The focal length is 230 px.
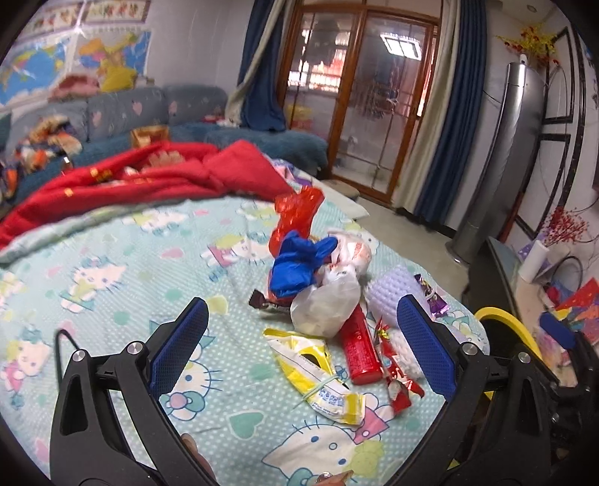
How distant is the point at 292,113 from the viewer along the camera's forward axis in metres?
2.51

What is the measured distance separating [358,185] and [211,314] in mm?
2392

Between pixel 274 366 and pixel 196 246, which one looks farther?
pixel 196 246

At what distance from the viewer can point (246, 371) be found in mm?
186

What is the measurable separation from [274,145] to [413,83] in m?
1.60

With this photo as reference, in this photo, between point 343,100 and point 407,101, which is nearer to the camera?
point 407,101

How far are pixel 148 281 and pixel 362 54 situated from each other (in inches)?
107.51

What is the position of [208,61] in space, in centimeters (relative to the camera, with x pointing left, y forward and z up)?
(126.6, 232.0, 245.5)

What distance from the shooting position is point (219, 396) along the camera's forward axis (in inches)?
6.23

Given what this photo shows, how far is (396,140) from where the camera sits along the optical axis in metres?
2.06

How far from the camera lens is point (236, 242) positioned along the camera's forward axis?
1.167 feet

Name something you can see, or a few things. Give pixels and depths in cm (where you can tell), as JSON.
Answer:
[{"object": "blue glove", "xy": [300, 261], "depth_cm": 22.6}, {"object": "red blanket", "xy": [150, 179], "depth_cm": 40.7}, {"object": "clear plastic bag", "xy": [325, 306]}, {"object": "red foil bag", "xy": [300, 217], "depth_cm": 26.5}, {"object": "yellow wrapper", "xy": [318, 373], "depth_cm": 17.3}, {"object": "patterned tablecloth", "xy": [112, 299], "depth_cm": 20.7}]

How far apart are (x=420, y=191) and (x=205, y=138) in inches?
79.00

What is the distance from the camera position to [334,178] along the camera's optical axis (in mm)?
2538

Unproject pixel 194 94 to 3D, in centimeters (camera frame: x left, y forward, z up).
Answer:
(128.1, 219.3, 175.2)

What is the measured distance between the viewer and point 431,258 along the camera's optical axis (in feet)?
5.08

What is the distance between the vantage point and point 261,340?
221 mm

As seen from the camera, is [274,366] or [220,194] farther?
[220,194]
